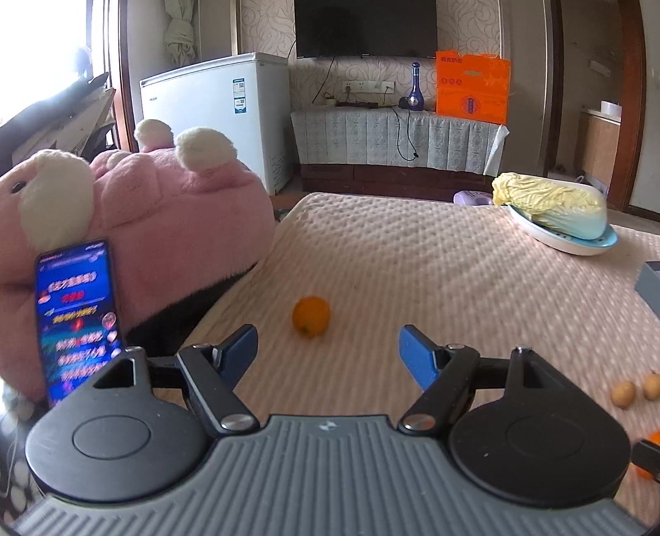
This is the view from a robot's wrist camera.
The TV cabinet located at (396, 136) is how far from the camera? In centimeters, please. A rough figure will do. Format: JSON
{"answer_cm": 156}

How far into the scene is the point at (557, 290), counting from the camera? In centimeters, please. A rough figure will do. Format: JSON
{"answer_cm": 28}

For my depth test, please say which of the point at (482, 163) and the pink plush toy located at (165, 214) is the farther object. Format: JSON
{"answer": "point at (482, 163)"}

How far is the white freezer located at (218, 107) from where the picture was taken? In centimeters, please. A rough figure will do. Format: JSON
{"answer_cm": 144}

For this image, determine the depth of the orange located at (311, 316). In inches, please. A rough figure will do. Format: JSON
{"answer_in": 9}

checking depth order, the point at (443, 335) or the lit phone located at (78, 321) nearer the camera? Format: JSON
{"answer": "lit phone located at (78, 321)"}

